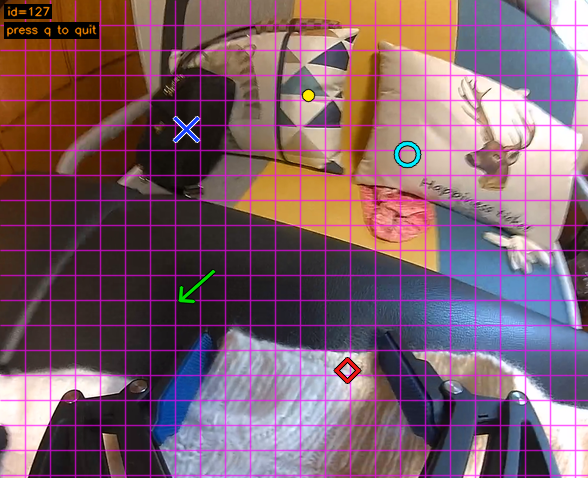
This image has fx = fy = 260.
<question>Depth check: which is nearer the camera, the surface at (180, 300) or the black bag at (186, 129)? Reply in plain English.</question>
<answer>The nearer one is the surface at (180, 300).</answer>
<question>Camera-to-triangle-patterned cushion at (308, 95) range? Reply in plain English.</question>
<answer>Somewhere near 43.7 cm.</answer>
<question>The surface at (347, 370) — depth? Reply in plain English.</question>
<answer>Looks like 9.7 cm.</answer>
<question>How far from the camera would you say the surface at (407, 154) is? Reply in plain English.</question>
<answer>It's roughly 42.0 cm from the lens.</answer>
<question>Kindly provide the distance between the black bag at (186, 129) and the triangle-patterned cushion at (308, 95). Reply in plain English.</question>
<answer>Roughly 23.7 cm.</answer>
